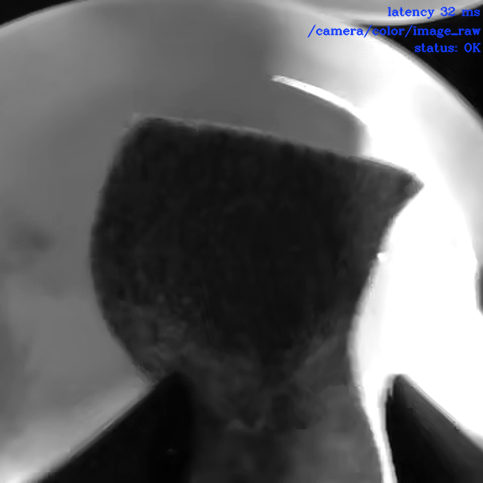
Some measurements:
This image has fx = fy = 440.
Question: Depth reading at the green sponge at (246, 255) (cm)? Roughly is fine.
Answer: About 9cm.

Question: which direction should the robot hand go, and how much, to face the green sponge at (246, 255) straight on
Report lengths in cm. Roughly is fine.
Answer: 1cm left / 3cm up.

